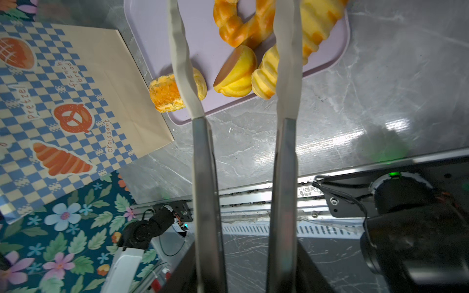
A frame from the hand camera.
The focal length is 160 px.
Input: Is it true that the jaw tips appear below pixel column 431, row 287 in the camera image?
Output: No
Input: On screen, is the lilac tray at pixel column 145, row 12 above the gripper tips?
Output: Yes
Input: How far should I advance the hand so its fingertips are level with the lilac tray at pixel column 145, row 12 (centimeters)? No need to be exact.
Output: About 35 cm
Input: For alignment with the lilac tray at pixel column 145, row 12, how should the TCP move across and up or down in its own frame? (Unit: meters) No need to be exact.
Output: Left: 0.20 m, up: 0.16 m
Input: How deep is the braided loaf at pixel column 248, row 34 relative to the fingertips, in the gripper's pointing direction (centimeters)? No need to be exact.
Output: About 21 cm
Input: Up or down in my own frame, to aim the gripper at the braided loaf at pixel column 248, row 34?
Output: Up
